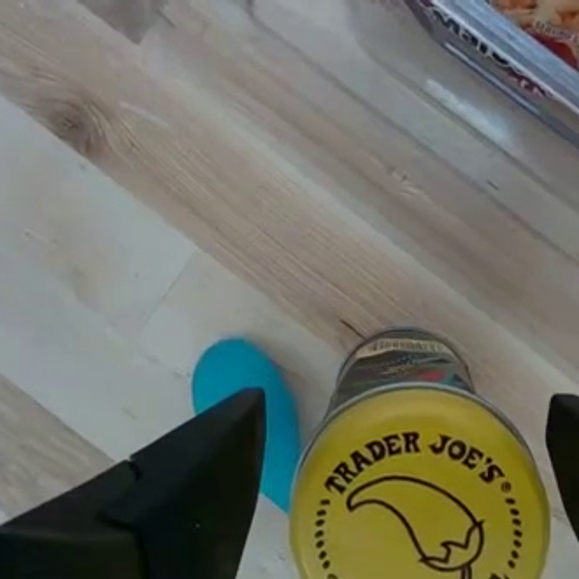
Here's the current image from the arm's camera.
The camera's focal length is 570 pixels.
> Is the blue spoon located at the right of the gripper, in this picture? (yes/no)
no
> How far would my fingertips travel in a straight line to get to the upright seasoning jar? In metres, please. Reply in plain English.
Distance from the fingertips to the upright seasoning jar: 0.020 metres.
